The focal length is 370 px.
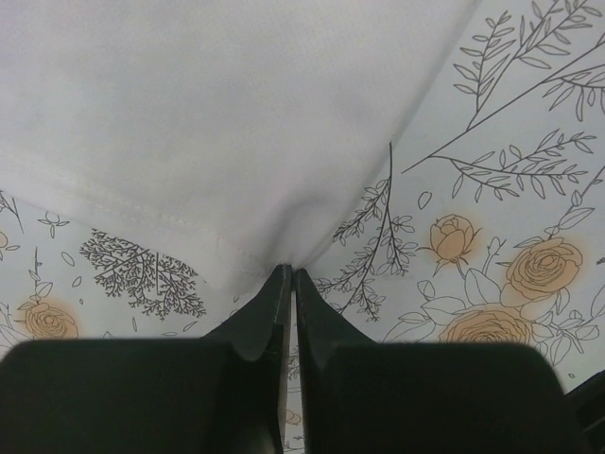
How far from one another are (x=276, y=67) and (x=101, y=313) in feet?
0.445

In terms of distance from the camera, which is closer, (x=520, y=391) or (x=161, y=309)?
(x=520, y=391)

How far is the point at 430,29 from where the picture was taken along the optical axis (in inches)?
4.25

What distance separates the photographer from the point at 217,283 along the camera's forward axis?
0.157 metres

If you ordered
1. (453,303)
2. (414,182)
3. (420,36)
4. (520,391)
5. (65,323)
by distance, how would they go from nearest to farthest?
(520,391), (420,36), (414,182), (453,303), (65,323)

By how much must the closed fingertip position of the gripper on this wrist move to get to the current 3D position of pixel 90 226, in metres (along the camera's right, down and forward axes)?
(-0.082, -0.020, 0.000)

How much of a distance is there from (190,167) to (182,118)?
1.7 centimetres

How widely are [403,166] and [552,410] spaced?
0.106 metres

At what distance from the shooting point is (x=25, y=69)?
0.122 meters

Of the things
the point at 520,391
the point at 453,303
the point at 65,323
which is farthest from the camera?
the point at 65,323

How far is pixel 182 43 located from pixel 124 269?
95mm

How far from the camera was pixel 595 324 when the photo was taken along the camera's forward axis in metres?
0.154

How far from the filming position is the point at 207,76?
0.389 ft

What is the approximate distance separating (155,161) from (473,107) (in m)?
0.109

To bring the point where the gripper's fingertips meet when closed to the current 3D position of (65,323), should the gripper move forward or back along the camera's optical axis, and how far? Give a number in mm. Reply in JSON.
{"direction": "forward", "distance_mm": 28}

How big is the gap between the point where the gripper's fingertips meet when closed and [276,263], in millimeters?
8

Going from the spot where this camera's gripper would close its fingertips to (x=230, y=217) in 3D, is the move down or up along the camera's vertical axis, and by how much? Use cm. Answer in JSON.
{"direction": "up", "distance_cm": 2.3}

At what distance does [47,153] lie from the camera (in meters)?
0.136

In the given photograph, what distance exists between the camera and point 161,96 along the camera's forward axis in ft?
0.402

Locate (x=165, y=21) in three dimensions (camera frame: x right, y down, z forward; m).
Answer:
(-0.039, -0.064, 0.112)

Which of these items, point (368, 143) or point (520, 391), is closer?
point (520, 391)

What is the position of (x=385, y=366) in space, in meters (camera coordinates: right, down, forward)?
(0.008, 0.012, 0.032)

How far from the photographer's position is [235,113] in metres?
0.124

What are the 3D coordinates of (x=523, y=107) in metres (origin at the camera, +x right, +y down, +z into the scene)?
(0.072, -0.039, 0.116)

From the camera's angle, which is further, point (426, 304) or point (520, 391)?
point (426, 304)

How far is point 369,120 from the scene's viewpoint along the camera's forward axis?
0.399 feet
